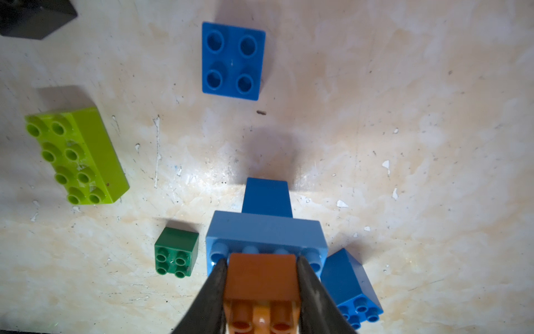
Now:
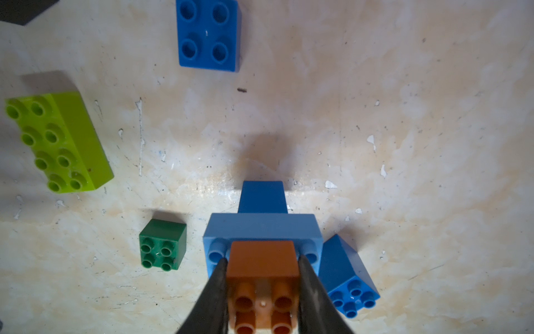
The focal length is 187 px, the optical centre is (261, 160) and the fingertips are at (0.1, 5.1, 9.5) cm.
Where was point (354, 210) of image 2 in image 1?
[363, 227]
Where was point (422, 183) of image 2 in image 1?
[432, 206]
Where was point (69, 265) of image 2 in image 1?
[84, 264]
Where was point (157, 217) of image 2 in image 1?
[170, 226]
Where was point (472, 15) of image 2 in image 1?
[502, 50]
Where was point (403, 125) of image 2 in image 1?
[419, 153]
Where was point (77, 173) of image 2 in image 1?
[96, 188]
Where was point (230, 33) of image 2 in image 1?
[256, 64]
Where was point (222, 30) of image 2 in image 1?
[249, 62]
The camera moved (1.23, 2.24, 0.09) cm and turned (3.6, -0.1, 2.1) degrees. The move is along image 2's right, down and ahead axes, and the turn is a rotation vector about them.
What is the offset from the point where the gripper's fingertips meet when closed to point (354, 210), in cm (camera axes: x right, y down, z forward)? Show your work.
In image 1: (363, 227)
Lens distortion: small
Corrected for the turn = (363, 227) rotated by (-3.6, 0.1, -2.1) degrees = (369, 237)
Parallax in y = 237 - 210 = 27 px
Pixels from centre = 237 - 160 = 77 px
Depth = (focal length * move down - pixels from centre * move ahead) / parallax = (187 * 2.24 - 77 * 0.09) / 27 = (418.88 - 6.93) / 27 = 411.95 / 27 = 15.3 cm
Right of the camera ~ 7.7 cm
Down from the camera ~ 3.8 cm
Offset = (right, down, depth) - fingertips = (7.7, 3.8, 15.3) - (0.1, 5.1, 9.5) = (7.6, -1.3, 5.8) cm
If I closed now, would that point be between the fingertips? no
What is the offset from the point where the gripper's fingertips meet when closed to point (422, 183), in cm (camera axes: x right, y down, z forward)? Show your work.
In image 1: (432, 206)
Lens distortion: small
Corrected for the turn = (432, 206) rotated by (-3.6, 0.1, -2.1) degrees = (437, 212)
Parallax in y = 212 - 183 = 29 px
Pixels from centre = 212 - 160 = 52 px
Depth = (focal length * move down - pixels from centre * move ahead) / parallax = (187 * 2.24 - 52 * 0.09) / 29 = (418.88 - 4.68) / 29 = 414.2 / 29 = 14.3 cm
Right of the camera ~ 12.4 cm
Down from the camera ~ 1.6 cm
Offset = (right, down, depth) - fingertips = (12.4, 1.6, 14.3) - (0.1, 5.1, 9.5) = (12.3, -3.5, 4.8) cm
If I closed now, would that point be between the fingertips? no
